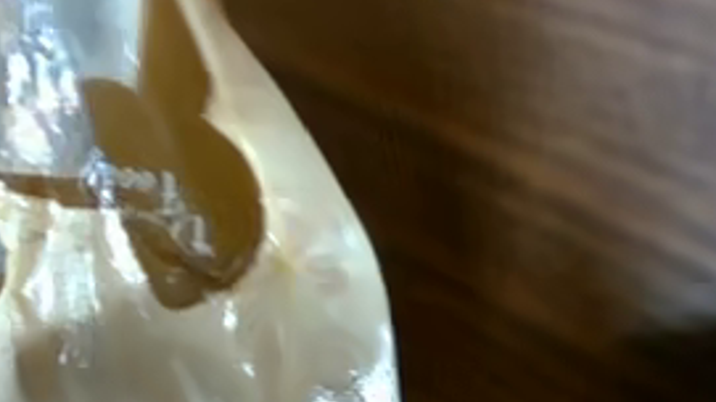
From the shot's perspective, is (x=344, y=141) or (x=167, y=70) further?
(x=344, y=141)

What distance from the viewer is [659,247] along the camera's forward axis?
9.2 centimetres

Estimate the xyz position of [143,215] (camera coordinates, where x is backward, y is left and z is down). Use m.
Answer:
(-0.087, 0.022, 0.002)

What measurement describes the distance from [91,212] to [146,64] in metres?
0.018

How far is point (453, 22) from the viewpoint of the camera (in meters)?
0.095

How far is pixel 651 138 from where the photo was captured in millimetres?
88

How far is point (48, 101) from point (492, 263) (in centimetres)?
5.3

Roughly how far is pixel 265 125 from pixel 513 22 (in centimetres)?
2.8

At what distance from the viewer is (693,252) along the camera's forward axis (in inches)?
3.55

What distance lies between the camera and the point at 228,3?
0.111 meters

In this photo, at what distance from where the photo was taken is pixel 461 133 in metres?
0.099

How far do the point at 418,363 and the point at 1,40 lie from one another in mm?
66

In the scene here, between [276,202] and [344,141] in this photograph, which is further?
[344,141]

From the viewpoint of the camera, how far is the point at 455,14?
0.310ft

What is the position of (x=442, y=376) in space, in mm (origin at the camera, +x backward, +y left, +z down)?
(-113, -10, 22)

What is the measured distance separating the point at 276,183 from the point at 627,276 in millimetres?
38

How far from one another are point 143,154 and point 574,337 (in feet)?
0.170

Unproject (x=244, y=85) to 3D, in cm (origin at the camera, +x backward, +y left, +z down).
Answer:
(-8.4, 1.1, -1.1)

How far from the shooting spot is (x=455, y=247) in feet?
0.345

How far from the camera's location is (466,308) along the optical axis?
0.107 metres
